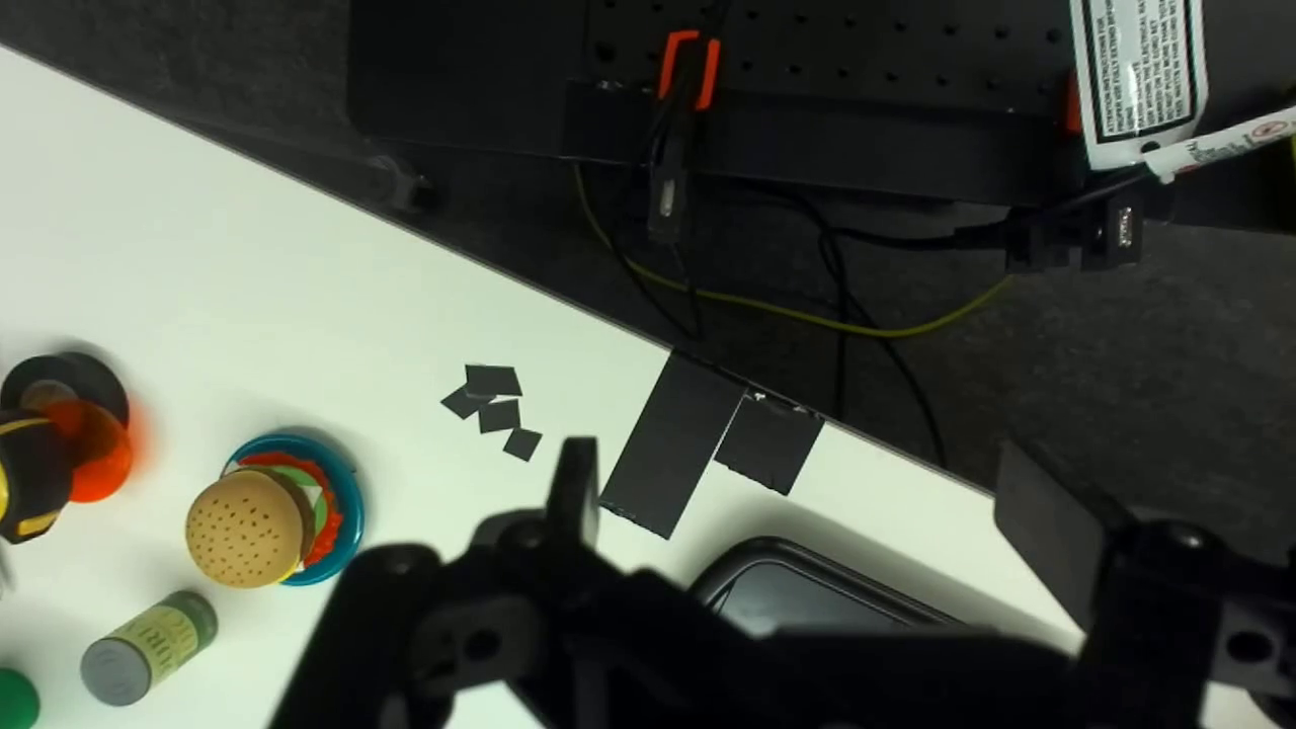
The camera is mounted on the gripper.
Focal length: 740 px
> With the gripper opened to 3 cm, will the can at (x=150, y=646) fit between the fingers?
No.
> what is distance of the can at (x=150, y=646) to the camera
Looks like 44.2 cm.
